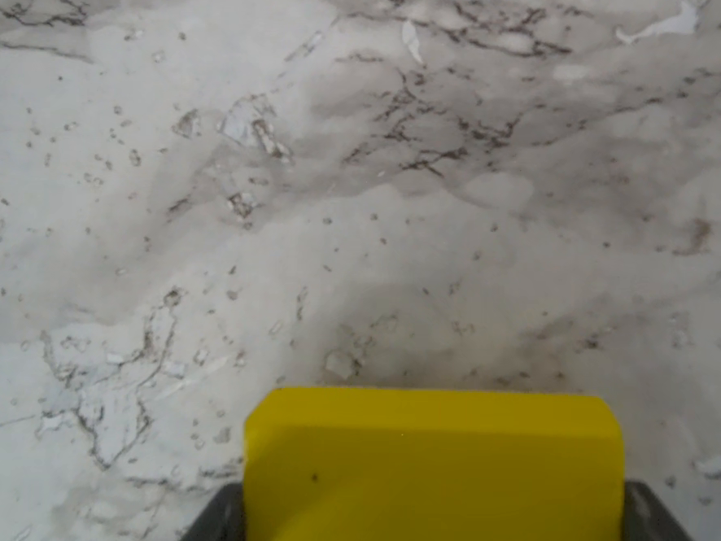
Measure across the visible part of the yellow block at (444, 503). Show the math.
True size ≈ 5.9 cm
Opposite edges: (244, 495), (621, 511)
Size in the image = √((621 - 244)² + (511 - 495)²) = 377 px
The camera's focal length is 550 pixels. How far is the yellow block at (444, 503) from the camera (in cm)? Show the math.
Depth = focal length × true size / size in the image = 550 × 5.9 / 377 = 8.6 cm
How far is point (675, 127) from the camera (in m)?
0.107
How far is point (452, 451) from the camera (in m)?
0.086
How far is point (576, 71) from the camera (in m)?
0.111
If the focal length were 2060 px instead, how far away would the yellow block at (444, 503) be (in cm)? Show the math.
Depth = focal length × true size / size in the image = 2060 × 5.9 / 377 = 32.2 cm
